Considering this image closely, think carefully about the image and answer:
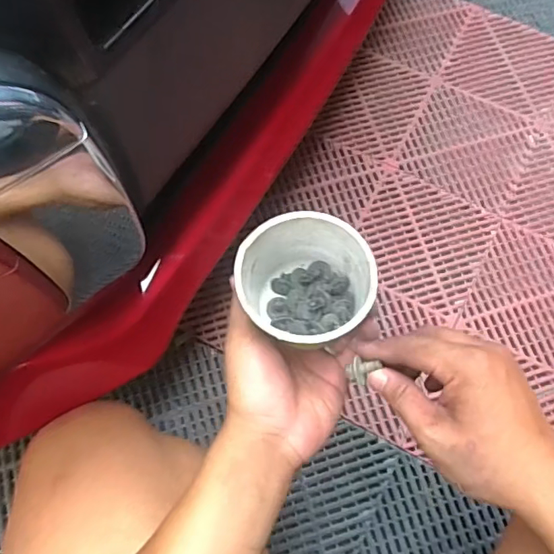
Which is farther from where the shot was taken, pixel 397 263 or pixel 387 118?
pixel 387 118

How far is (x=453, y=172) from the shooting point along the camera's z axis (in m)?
0.843

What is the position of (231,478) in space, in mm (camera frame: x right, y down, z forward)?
(-30, 133, 344)

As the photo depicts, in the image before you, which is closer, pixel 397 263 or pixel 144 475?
pixel 144 475

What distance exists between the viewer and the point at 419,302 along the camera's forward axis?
2.529 feet

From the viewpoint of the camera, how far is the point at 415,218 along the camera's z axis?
2.683 ft

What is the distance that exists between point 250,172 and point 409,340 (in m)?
0.307

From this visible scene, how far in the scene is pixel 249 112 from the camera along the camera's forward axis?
56.1cm

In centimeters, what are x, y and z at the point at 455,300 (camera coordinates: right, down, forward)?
(27.1, 3.6, 76.8)

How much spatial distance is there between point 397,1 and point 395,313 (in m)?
0.617

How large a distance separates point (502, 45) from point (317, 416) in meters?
0.861

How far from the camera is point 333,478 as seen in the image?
2.274ft

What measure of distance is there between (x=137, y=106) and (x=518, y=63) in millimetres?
864

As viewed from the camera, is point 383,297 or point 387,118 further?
point 387,118

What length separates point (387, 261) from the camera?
2.614ft

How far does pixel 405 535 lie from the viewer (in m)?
0.670

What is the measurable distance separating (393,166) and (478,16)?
0.383 metres

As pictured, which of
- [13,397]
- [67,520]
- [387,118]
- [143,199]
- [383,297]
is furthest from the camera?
[387,118]

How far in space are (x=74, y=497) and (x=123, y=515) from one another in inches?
1.68

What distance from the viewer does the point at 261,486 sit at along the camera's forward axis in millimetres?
346

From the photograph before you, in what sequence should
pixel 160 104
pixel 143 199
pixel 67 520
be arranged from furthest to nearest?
pixel 67 520, pixel 143 199, pixel 160 104

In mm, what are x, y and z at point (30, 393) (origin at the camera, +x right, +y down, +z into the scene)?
(-253, 120, 551)

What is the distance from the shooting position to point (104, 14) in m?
0.239
